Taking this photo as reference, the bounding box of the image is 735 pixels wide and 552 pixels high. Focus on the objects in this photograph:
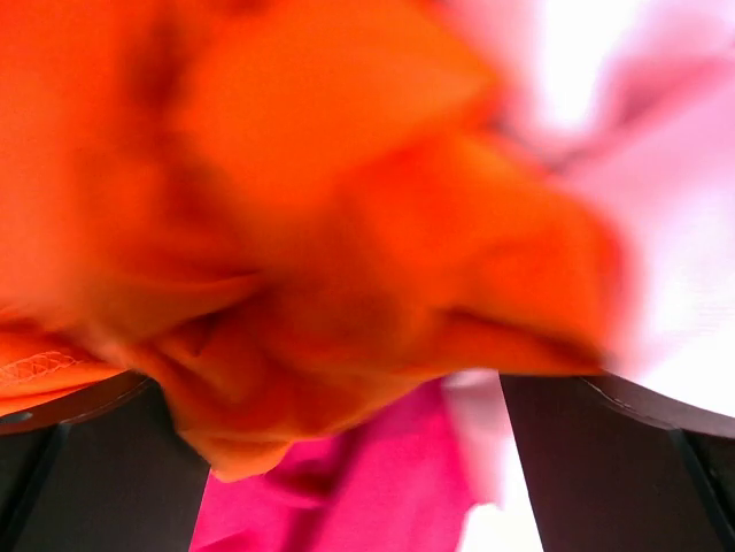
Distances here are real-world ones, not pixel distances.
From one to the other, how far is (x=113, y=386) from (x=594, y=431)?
0.319 ft

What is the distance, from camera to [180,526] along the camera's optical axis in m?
0.108

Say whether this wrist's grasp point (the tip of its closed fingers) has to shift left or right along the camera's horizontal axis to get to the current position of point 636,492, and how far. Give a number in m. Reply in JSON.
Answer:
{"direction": "right", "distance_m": 0.045}

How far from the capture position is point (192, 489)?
11.4 centimetres

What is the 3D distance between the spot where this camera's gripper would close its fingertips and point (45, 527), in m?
0.097

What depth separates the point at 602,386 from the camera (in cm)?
9.1

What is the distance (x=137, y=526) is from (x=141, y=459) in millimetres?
13

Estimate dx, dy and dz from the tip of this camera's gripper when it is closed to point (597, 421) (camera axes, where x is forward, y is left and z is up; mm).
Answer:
(-64, -45, -9)

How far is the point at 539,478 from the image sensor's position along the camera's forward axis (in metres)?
0.114

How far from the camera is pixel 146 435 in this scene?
0.091 metres

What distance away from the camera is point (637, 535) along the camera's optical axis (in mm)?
74

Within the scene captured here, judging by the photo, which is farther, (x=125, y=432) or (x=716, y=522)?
(x=125, y=432)

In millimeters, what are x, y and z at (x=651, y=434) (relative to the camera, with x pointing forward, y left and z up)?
(69, -44, -24)

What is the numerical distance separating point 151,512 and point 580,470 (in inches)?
3.55

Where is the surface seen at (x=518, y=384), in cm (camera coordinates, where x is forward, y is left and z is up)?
(12.8, -4.3, -2.9)

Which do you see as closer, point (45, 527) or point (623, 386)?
point (45, 527)

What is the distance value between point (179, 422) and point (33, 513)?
4.3 cm

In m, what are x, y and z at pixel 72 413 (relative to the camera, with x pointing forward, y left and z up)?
(0.077, 0.051, -0.023)

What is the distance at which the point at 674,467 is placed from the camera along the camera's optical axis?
0.209 ft

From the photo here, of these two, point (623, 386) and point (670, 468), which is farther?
point (623, 386)

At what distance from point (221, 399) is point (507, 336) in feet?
0.240

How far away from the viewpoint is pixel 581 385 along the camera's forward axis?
0.306 feet

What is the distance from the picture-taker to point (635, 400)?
83 mm
